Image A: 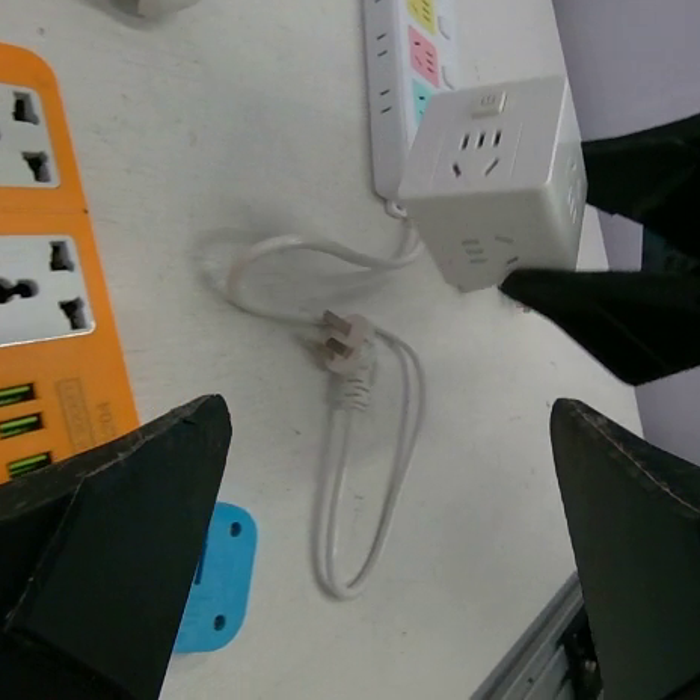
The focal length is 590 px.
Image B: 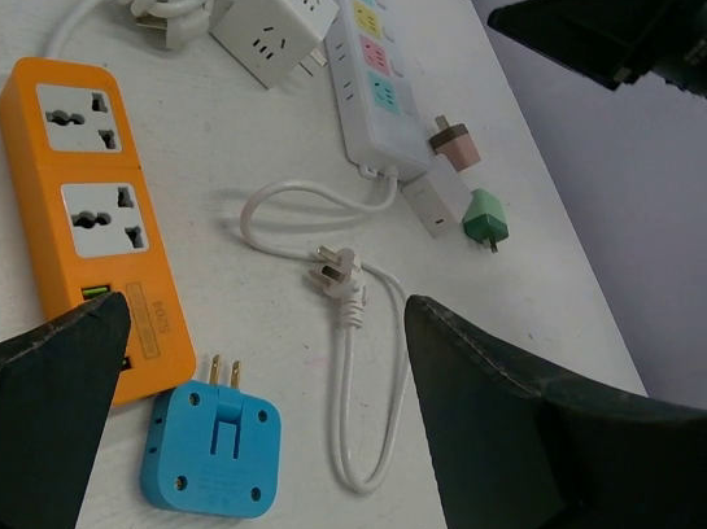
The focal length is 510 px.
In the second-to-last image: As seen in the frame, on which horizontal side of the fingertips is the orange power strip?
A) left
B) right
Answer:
A
